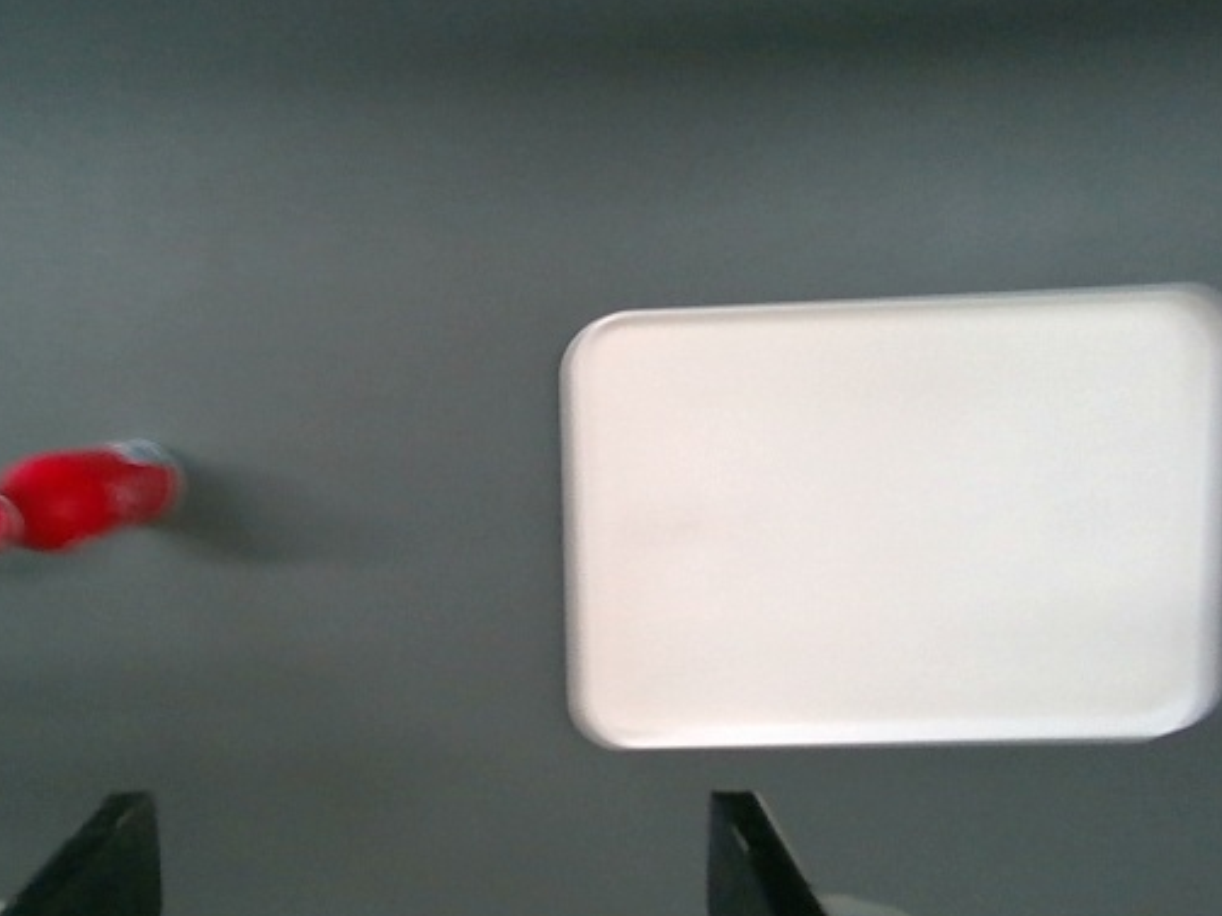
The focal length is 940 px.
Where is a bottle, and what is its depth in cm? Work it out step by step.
Pixel: (59, 499)
Edge pixels: (40, 456), (69, 546)
Apparent span = √((69 − 40)² + (546 − 456)²) = 95 px
True span ≈ 4.5 cm
Depth = focal length × true span / apparent span = 940 × 4.5 / 95 = 44.5 cm
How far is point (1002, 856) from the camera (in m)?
0.572
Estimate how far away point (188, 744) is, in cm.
58.7
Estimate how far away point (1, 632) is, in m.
0.584
